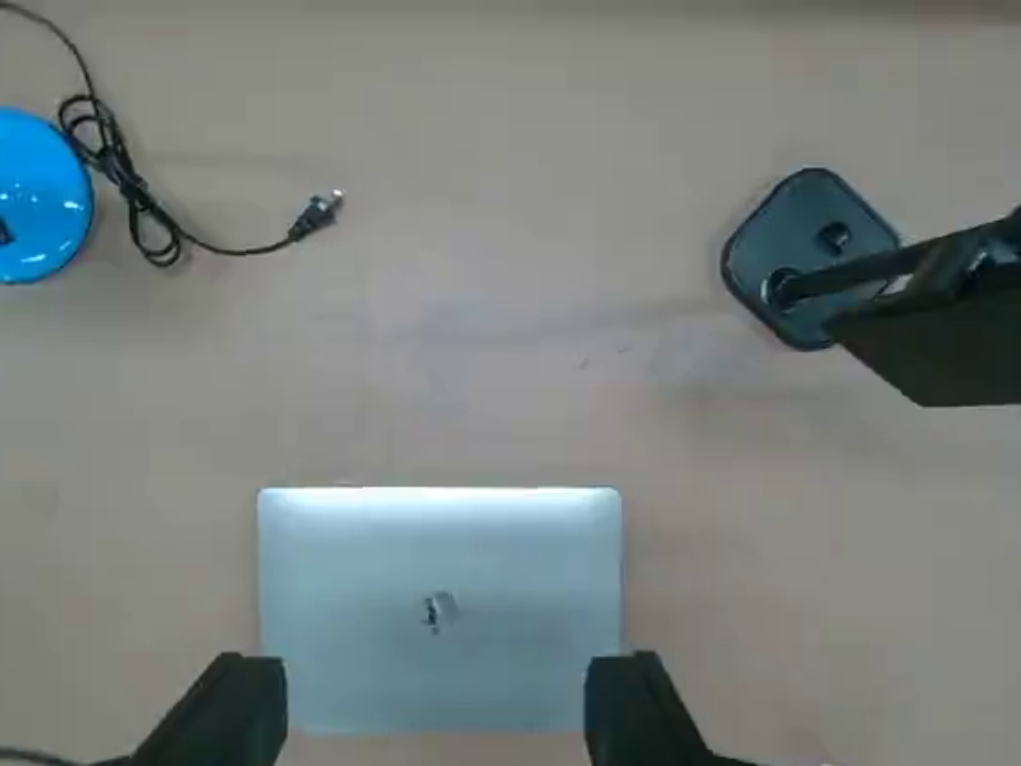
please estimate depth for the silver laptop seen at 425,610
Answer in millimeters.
597
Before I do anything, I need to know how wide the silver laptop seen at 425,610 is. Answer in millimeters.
209
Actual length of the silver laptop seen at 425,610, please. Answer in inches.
12.0
